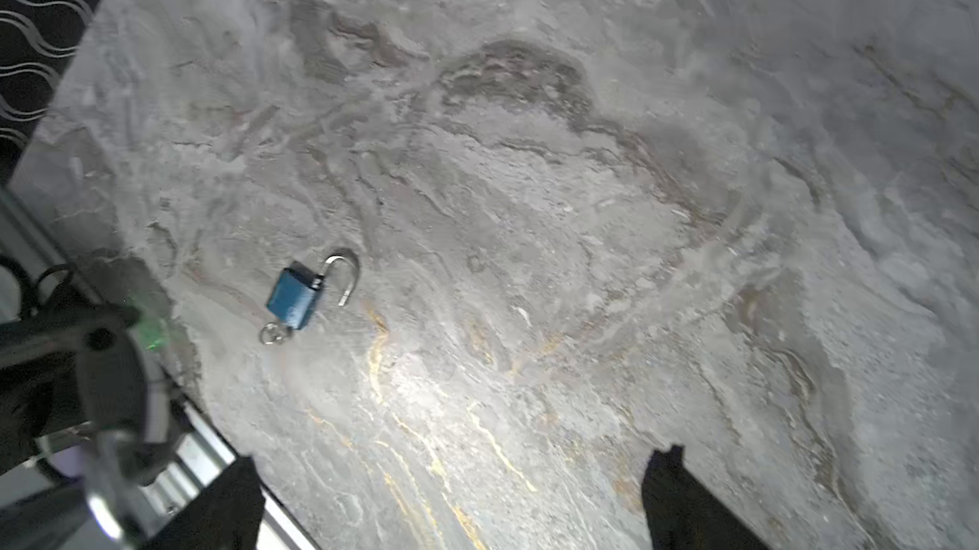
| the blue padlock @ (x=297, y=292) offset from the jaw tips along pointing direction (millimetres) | 238 |
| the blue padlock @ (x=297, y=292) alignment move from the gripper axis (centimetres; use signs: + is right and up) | -12.2, -11.5 |
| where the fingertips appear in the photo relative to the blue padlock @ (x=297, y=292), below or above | below |
